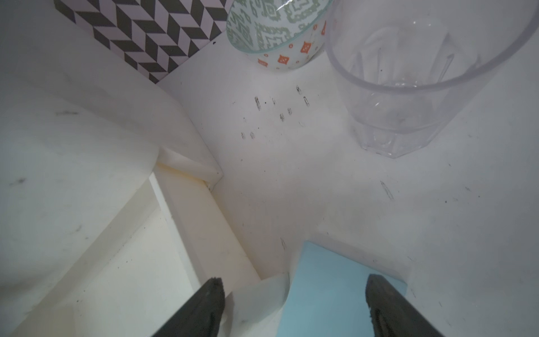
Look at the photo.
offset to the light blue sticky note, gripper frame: 33mm right; 62mm down; 24mm forward.
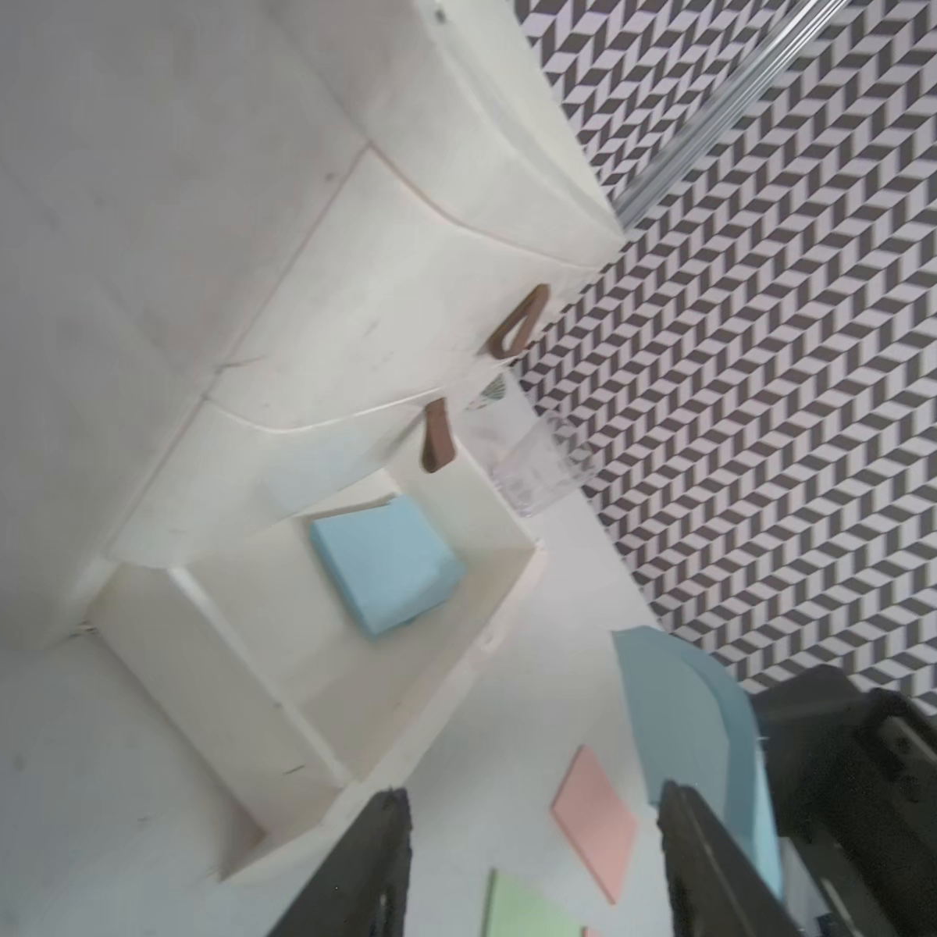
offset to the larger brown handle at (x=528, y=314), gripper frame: 8mm right; 51mm up; 193mm forward.
